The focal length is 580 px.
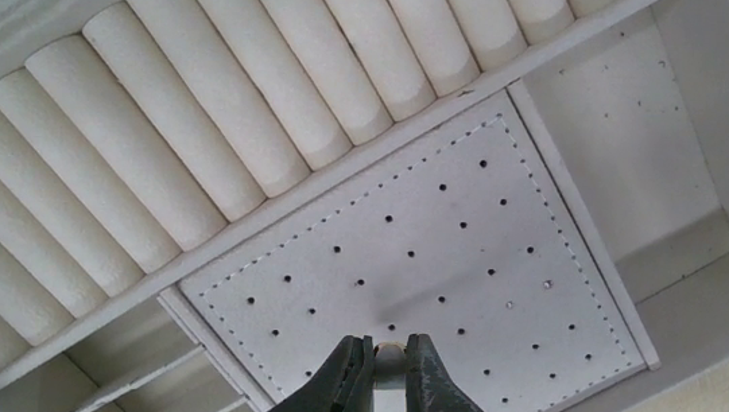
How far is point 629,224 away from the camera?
187 millimetres

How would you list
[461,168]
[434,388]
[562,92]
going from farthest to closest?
[562,92] > [461,168] > [434,388]

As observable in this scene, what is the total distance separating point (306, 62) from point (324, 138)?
0.75 inches

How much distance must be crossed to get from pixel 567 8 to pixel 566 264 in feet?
0.220

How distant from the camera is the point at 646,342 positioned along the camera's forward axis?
0.530 feet

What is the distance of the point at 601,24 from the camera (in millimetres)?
136

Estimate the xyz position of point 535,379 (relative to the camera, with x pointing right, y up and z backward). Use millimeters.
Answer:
(52, -52, -168)

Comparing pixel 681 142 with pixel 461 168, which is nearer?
pixel 461 168

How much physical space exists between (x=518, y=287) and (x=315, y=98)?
0.246 feet

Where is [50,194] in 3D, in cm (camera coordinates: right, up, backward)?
(-8.2, 0.3, -16.0)

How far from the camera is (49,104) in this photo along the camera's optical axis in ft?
0.502

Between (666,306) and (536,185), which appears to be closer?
(536,185)

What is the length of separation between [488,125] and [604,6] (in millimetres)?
41

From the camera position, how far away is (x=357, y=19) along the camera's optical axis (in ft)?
0.479

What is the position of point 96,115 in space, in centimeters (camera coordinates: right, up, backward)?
(-6.6, 2.2, -15.3)

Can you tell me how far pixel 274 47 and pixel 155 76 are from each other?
0.099 feet

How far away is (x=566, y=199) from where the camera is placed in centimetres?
15.1

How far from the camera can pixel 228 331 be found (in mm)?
164

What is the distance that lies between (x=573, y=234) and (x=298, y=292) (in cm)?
7.7

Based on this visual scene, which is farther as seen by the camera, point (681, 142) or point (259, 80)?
point (681, 142)

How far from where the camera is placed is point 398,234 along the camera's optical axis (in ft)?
0.512

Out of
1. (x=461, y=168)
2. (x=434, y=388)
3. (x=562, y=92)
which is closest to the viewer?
(x=434, y=388)

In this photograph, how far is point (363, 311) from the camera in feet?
0.533
